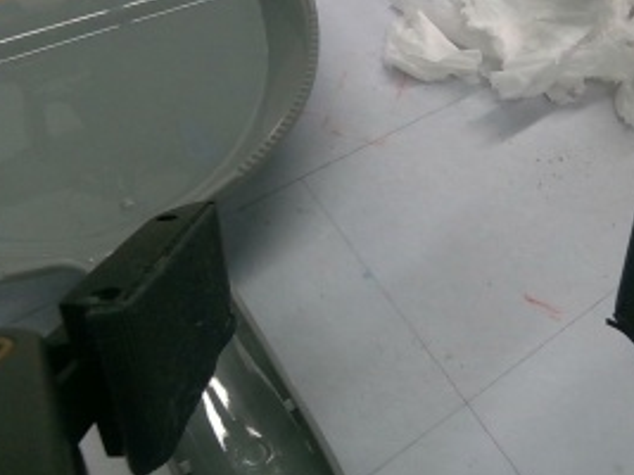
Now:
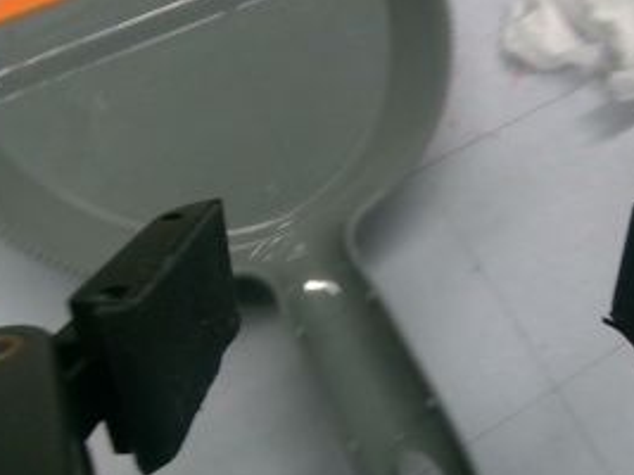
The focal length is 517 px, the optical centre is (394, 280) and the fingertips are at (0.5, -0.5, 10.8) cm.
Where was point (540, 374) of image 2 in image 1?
[446, 388]
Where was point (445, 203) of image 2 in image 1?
[329, 209]
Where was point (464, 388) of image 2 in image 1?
[358, 411]
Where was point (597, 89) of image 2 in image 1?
[485, 96]
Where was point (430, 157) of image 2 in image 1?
[312, 165]
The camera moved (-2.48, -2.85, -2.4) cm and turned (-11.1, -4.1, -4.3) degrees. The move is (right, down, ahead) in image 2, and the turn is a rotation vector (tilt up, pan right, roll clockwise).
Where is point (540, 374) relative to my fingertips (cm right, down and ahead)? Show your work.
Same point in image 1: (446, 388)
Lens distortion: small
Without the rotation = (446, 388) rotated by (11.1, 4.1, 4.3) degrees = (478, 292)
Disparity in y = 292 - 374 = -82 px
Pixels from centre = 292 - 280 = 12 px
Depth = (focal length · move down - pixels from centre · move ahead) / disparity = (517 · (-2.85) - 12 · (-2.4)) / (-82) = (-1473.45 - (-28.8)) / (-82) = -1444.65 / (-82) = 17.6 cm
Right of the camera = (x - centre x) · depth / focal length = (540 - 394) · 17.6 / 517 = 5.0 cm
Down from the camera = (y - centre y) · depth / focal length = (374 - 280) · 17.6 / 517 = 3.2 cm
From the fingertips = (right, down, depth) - fingertips = (5.0, 3.2, 17.6) - (0.5, -0.5, 10.8) = (4.5, 3.7, 6.8) cm
Between the fingers? no
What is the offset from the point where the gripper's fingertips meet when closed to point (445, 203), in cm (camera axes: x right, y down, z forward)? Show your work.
Same point in image 1: (329, 209)
Lens distortion: small
Without the rotation = (329, 209) rotated by (11.1, 4.1, 4.3) degrees = (374, 100)
Disparity in y = 100 - 203 = -103 px
Pixels from centre = 100 - 280 = -180 px
Depth = (focal length · move down - pixels from centre · move ahead) / disparity = (517 · (-2.85) - (-180) · (-2.4)) / (-103) = (-1473.45 - 432) / (-103) = -1905.45 / (-103) = 18.5 cm
Right of the camera = (x - centre x) · depth / focal length = (445 - 394) · 18.5 / 517 = 1.8 cm
Down from the camera = (y - centre y) · depth / focal length = (203 - 280) · 18.5 / 517 = -2.8 cm
From the fingertips = (right, down, depth) - fingertips = (1.8, -2.8, 18.5) - (0.5, -0.5, 10.8) = (1.3, -2.3, 7.7) cm
Between the fingers? no
